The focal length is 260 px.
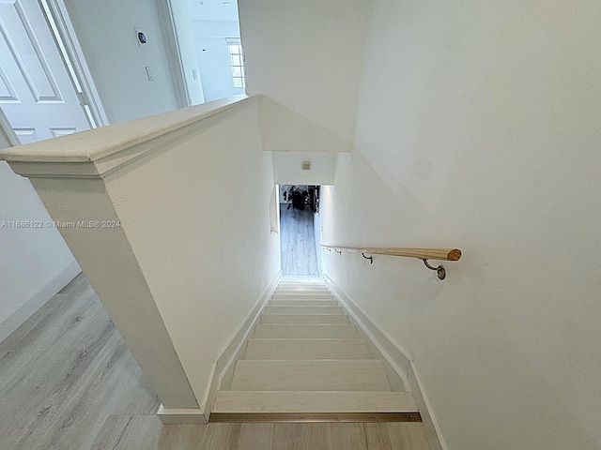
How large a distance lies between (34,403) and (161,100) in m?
2.73

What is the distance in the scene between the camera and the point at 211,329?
1122 millimetres

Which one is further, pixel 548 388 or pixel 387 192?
pixel 387 192

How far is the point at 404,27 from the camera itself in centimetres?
129

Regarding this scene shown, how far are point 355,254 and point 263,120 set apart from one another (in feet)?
4.98

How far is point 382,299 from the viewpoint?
1.57 metres

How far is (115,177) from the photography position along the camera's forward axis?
0.52 m

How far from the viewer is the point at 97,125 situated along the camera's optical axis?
205 cm

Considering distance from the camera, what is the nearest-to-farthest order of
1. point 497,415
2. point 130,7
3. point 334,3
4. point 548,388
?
point 548,388 < point 497,415 < point 334,3 < point 130,7

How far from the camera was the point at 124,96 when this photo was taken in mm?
2240

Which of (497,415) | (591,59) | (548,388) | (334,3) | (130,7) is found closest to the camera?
(591,59)

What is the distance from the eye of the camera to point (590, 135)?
45 cm

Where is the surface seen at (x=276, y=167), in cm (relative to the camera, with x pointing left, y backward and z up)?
(34, -362, 81)

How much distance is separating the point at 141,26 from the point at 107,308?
115 inches

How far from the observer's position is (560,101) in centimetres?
50

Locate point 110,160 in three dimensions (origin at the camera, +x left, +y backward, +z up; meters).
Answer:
(0.36, -0.49, 0.12)

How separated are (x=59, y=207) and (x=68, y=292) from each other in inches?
72.9

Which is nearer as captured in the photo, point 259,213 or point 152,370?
point 152,370

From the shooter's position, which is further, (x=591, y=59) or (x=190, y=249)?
(x=190, y=249)

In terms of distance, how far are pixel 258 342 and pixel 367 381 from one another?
70 cm

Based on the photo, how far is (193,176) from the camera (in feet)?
2.95

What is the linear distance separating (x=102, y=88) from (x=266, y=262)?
213cm

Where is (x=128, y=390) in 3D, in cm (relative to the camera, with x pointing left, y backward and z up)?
(79, -119, -76)
